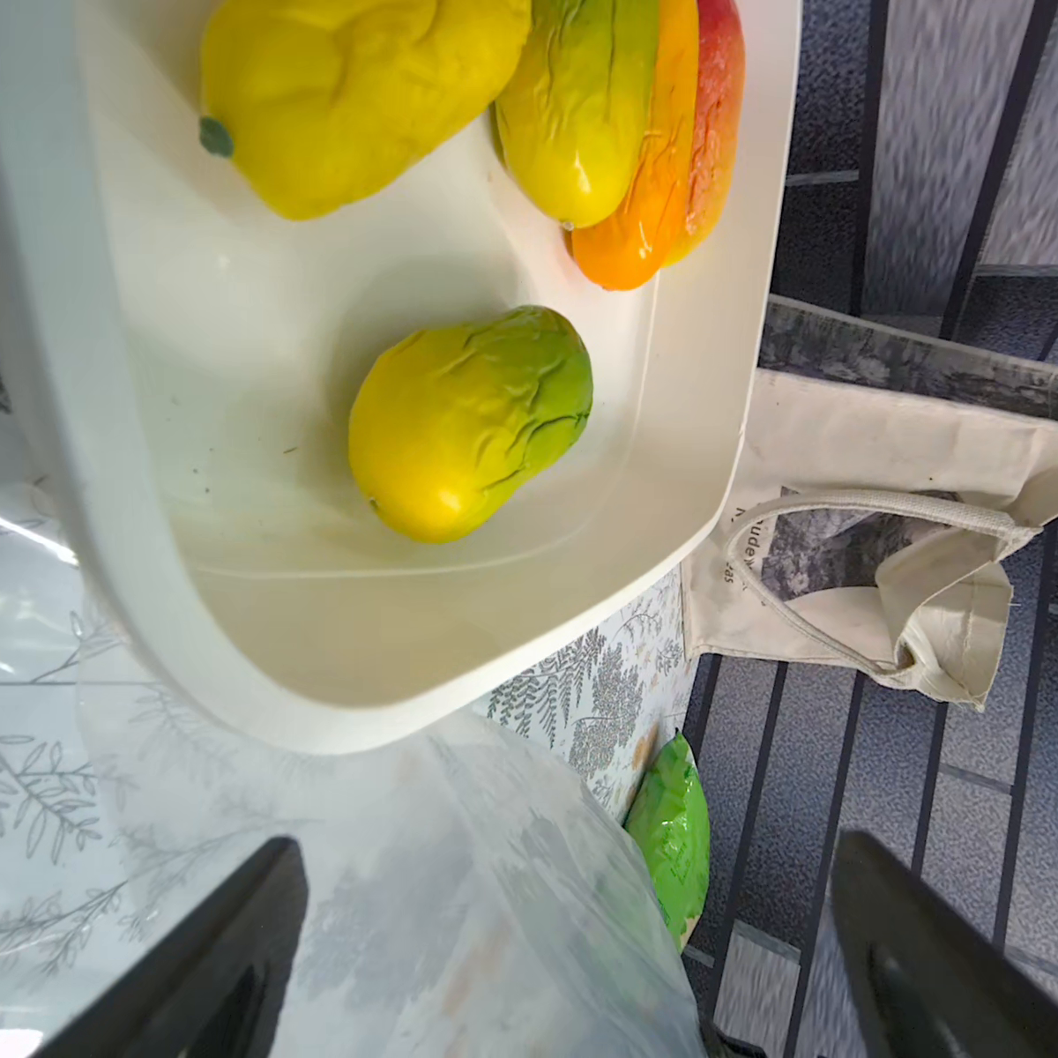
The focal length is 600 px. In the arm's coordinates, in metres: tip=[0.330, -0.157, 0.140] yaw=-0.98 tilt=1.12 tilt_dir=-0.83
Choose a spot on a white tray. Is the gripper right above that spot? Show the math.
White tray: pixel (195, 324)
Going straight down, the gripper lands at: (121, 670)
Gap right in the image ≈ 0.031 m
Gap up in the image ≈ 0.075 m
Image right, in the arm's axes = (cos(yaw), sin(yaw)) = (cos(-0.98), sin(-0.98)) = (0.557, -0.830)
Image up, in the arm's axes = (-sin(yaw), cos(yaw)) = (0.830, 0.557)
Move = gap right × image right + gap up × image up = 0.031 × (0.557, -0.830) + 0.075 × (0.830, 0.557) = (0.080, 0.016) m
Goal = tip + move = (0.330, -0.157) + (0.080, 0.016) = (0.410, -0.141) m
Length of the move = √(0.080² + 0.016²) = 0.082 m
Lined up (within 0.02 m)? 0.082 ≥ 0.02, so no
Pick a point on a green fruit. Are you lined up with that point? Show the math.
Green fruit: pixel (472, 409)
Going straight down, the gripper lands at: (121, 670)
Gap right in the image ≈ 0.076 m
Gap up in the image ≈ 0.052 m
Image right, in the arm's axes = (cos(yaw), sin(yaw)) = (cos(-0.98), sin(-0.98)) = (0.557, -0.830)
Image up, in the arm's axes = (-sin(yaw), cos(yaw)) = (0.830, 0.557)
Move = gap right × image right + gap up × image up = 0.076 × (0.557, -0.830) + 0.052 × (0.830, 0.557) = (0.085, -0.034) m
Goal = tip + move = (0.330, -0.157) + (0.085, -0.034) = (0.415, -0.191) m
Length of the move = √(0.085² + (-0.034)²) = 0.092 m
Lined up (within 0.02 m)? 0.092 ≥ 0.02, so no
